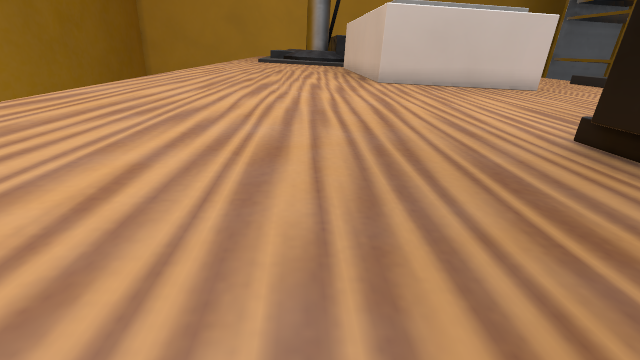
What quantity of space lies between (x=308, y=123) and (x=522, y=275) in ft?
0.705

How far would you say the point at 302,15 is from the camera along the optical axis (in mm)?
2791

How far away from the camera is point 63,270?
0.293 ft

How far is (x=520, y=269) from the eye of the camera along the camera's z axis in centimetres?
10.1

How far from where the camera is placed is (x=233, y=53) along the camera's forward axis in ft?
9.427

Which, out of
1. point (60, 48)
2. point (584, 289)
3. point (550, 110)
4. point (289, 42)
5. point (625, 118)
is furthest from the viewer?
point (289, 42)

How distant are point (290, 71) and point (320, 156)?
78.2 centimetres

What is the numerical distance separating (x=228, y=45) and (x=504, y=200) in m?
3.093

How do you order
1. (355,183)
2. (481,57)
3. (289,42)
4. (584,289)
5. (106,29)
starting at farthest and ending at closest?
(289,42), (106,29), (481,57), (355,183), (584,289)

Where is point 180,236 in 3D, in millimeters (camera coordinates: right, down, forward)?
(-47, 19, 108)

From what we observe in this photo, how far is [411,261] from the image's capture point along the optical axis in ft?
0.334

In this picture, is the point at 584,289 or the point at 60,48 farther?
the point at 60,48

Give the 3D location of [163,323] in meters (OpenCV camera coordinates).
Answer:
(-0.037, 0.034, 0.074)

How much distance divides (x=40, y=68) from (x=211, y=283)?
227.4 centimetres

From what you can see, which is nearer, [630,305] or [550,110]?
[630,305]

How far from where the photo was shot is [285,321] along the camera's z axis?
7.7 cm

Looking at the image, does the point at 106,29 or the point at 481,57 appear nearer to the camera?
the point at 481,57

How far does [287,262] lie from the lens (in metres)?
0.098

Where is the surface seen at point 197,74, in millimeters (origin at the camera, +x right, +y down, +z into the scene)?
(-258, -222, 668)

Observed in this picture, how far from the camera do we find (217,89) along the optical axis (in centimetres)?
46.4

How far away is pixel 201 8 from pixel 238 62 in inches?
76.03

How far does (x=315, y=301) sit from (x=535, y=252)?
0.081 m

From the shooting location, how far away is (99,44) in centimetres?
220.2
